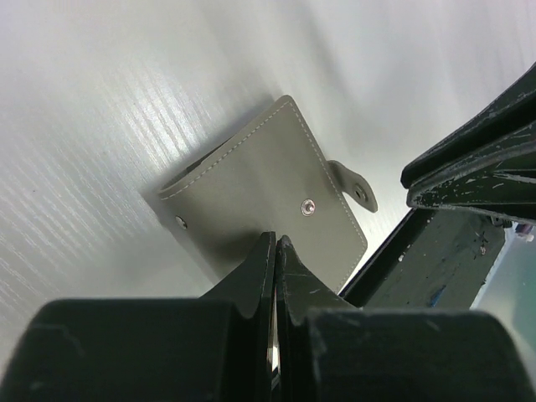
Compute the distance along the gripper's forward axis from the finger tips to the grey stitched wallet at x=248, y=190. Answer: about 1.5 cm
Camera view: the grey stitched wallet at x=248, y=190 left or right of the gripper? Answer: left
